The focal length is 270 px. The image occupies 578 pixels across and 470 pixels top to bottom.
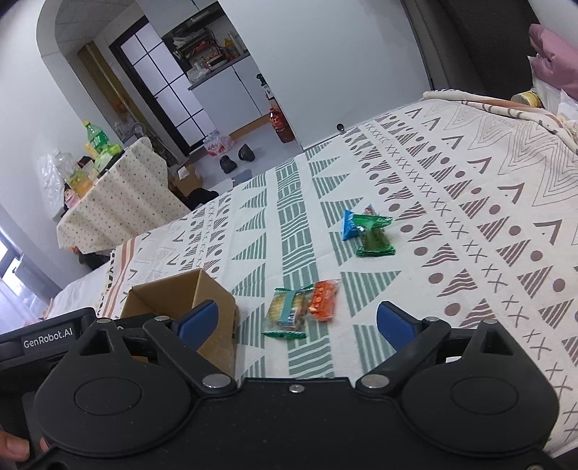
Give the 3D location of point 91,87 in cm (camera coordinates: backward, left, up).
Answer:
(-212.3, 245.7, 179.3)

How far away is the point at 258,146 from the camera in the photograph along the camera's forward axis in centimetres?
213.9

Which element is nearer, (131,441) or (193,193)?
(131,441)

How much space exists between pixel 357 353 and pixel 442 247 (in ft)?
0.523

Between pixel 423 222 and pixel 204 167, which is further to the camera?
pixel 204 167

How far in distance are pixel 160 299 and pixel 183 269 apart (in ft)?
0.650

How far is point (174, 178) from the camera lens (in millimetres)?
2132

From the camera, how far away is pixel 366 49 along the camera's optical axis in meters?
1.196

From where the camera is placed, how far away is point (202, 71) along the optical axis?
2228 mm

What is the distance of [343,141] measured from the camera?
58.6 centimetres

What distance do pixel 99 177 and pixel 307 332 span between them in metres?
0.962

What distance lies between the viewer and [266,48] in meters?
1.185

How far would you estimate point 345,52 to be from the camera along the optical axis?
47.89 inches

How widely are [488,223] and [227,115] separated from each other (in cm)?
271.1

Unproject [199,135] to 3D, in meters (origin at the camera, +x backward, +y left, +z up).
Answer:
(-3.062, 1.221, 1.286)

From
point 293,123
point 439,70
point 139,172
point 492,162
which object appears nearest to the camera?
point 492,162

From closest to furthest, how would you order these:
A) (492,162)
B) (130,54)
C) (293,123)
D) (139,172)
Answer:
(492,162), (139,172), (293,123), (130,54)

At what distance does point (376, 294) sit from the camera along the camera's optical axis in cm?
29.4

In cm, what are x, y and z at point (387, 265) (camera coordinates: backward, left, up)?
(-31.7, -11.1, -3.3)

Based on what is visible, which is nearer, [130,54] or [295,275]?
[295,275]

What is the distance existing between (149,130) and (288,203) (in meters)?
3.152

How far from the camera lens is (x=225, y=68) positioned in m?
2.155

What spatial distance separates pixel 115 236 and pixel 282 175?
0.693 metres
